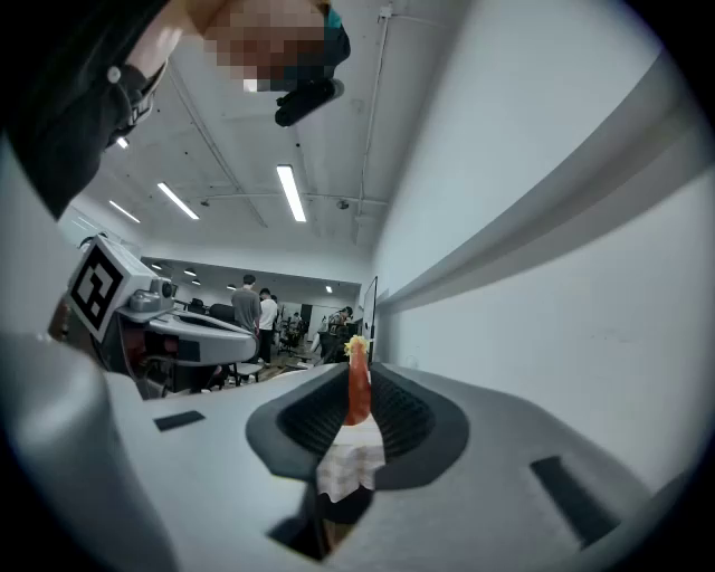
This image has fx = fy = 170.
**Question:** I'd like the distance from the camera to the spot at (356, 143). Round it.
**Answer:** About 69 inches

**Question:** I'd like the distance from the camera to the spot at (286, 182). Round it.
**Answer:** About 78 inches

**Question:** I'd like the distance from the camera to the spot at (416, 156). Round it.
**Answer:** About 51 inches

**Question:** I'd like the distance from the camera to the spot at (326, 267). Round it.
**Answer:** About 151 inches

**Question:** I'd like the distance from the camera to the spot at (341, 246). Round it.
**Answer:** About 157 inches

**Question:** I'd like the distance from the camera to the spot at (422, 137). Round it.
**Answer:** About 44 inches

